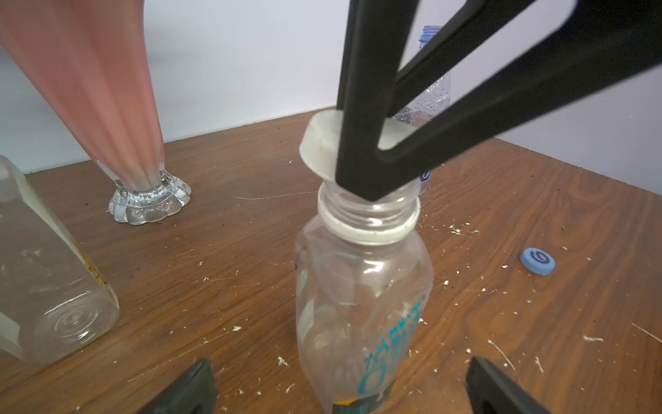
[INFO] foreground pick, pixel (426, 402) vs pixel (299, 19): Pixel (426, 402).
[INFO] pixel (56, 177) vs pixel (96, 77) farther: Pixel (56, 177).
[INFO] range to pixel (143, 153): 292 mm.
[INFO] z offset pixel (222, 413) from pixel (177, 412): 98 mm.
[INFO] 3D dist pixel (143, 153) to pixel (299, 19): 452 mm.
